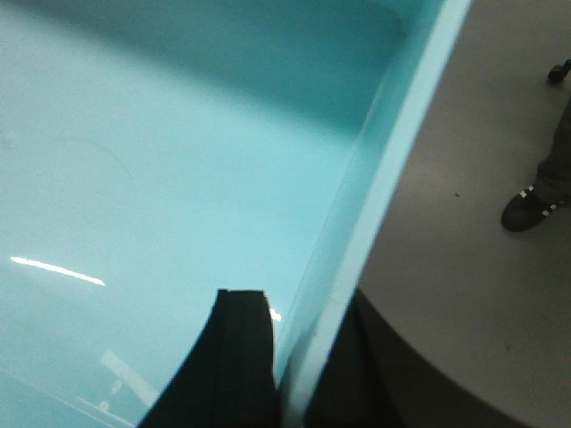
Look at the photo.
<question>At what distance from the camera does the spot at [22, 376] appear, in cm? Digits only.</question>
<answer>20.9</answer>
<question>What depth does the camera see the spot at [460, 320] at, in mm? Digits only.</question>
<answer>1147</answer>
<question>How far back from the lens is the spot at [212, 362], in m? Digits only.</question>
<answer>0.085</answer>
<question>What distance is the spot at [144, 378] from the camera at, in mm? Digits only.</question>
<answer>212</answer>
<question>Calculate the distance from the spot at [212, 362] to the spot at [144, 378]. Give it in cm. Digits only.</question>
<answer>14.8</answer>
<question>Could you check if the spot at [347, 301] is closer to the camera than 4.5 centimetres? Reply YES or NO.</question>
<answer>NO</answer>
